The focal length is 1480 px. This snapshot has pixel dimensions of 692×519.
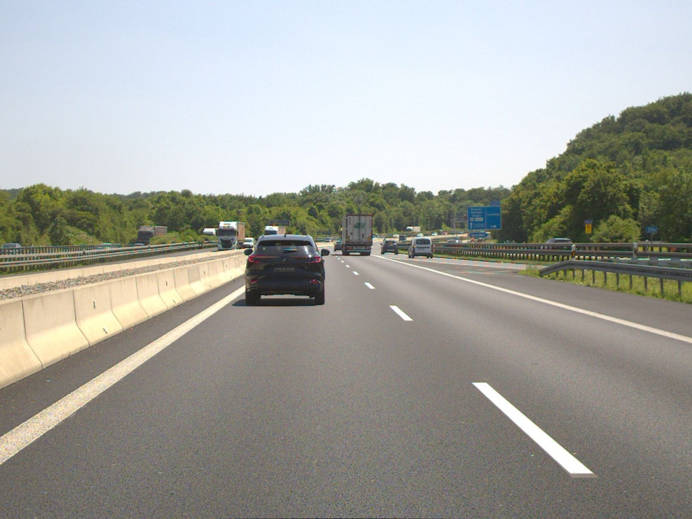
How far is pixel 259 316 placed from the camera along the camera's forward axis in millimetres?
27573

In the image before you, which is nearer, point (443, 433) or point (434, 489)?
point (434, 489)

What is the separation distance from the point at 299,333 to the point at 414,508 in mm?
14879

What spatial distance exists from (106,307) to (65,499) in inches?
529

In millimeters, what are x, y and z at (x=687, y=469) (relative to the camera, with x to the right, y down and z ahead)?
(2266, 1388, 9879)

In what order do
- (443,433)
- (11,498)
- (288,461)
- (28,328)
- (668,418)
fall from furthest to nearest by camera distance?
(28,328)
(668,418)
(443,433)
(288,461)
(11,498)

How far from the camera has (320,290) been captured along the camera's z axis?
1259 inches

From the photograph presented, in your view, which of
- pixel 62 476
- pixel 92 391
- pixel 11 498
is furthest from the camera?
pixel 92 391

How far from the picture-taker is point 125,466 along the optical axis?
9.77 m

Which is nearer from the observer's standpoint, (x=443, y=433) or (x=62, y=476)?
(x=62, y=476)

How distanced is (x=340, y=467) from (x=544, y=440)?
2.04m

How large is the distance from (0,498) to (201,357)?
9.84 meters

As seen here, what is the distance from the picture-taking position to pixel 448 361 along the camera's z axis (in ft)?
59.1

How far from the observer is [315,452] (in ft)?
34.2

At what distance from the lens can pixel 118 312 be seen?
22.9 m

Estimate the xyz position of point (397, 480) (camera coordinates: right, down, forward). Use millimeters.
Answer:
(327, 1404, 9494)

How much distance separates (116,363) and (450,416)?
6.04 metres

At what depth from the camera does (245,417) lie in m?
12.5

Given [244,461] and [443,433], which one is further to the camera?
[443,433]

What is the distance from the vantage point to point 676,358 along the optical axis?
1869 cm

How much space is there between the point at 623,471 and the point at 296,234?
2326 cm

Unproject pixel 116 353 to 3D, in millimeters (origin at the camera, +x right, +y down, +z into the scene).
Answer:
(-2966, 1203, 19153)

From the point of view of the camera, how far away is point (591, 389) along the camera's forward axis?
14.9m
